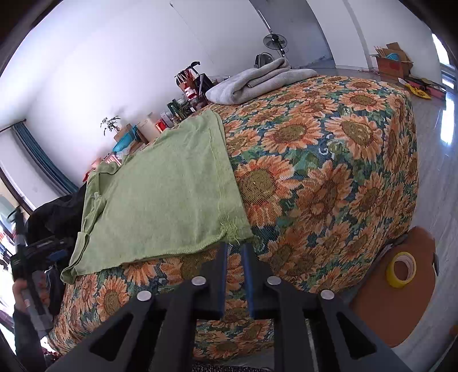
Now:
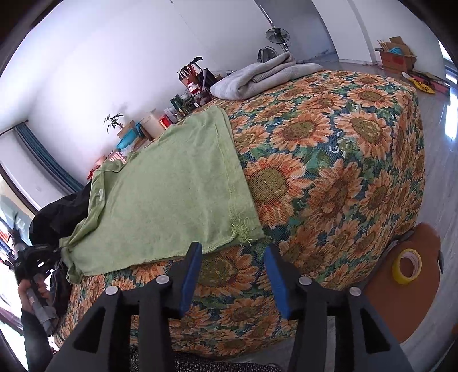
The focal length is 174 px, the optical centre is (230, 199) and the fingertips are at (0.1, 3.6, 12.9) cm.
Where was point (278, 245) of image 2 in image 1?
[267, 246]
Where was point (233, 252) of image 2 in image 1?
[222, 251]
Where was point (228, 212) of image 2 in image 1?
[217, 212]
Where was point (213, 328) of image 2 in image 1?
[204, 329]
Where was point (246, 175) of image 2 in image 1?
[237, 177]
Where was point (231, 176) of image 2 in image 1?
[222, 177]
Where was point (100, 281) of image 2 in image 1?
[93, 280]
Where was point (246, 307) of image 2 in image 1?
[237, 309]
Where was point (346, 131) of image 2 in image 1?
[335, 134]
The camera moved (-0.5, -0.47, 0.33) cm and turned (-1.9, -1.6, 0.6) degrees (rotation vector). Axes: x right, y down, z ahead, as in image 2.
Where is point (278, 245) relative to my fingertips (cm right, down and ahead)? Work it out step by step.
Same point in image 1: (267, 246)
Lens distortion: small
With the camera's turn undone = (267, 246) rotated by (1.9, 1.6, -0.6) degrees = (272, 240)
Shift in x = 272 - 278 = -6 px, too small to triangulate
Depth ≈ 14.1 cm
Right of the camera ≈ 4.1 cm
Down from the camera ≈ 4.0 cm
From the fingertips = (right, down, depth) - fingertips = (4.1, 4.0, 14.1) - (0.1, 3.6, 12.9) = (4.0, 0.4, 1.2) cm
Between the fingers? maybe
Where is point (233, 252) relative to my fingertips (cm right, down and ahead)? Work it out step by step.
Same point in image 1: (222, 251)
Lens distortion: small
With the camera's turn undone = (222, 251) rotated by (1.9, 1.6, -0.6) degrees = (227, 245)
Shift in y = 245 - 252 = -7 px, too small to triangulate
Depth ≈ 14.1 cm
Right of the camera ≈ 0.3 cm
Down from the camera ≈ 4.5 cm
From the fingertips = (right, down, depth) - fingertips = (0.3, 4.5, 14.1) - (0.1, 3.6, 12.9) = (0.2, 0.9, 1.2) cm
Between the fingers? maybe
